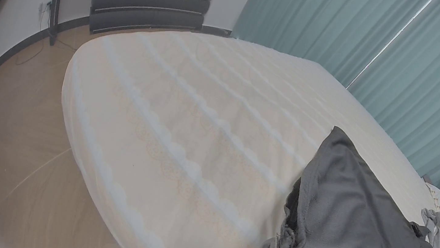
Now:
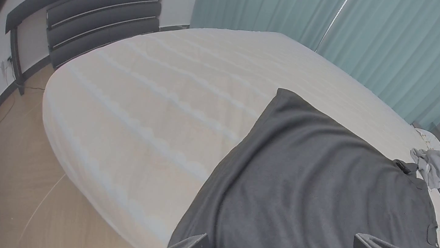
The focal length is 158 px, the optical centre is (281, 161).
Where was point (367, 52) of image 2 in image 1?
[395, 100]
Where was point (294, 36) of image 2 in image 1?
[328, 69]
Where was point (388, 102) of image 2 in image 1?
[404, 151]
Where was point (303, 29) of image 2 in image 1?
[339, 64]
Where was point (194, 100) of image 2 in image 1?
[246, 135]
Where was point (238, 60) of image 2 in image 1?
[286, 92]
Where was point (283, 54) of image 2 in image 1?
[323, 91]
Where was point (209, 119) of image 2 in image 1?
[262, 164]
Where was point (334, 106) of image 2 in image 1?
[366, 159]
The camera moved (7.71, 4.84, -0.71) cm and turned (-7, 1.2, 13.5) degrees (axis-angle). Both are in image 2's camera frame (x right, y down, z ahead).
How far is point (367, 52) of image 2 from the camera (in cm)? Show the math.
In image 1: (395, 100)
Lens distortion: too large to triangulate
Depth ~ 120.6 cm
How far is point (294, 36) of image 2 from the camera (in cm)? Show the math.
In image 1: (328, 69)
Lens distortion: too large to triangulate
Depth ~ 133.7 cm
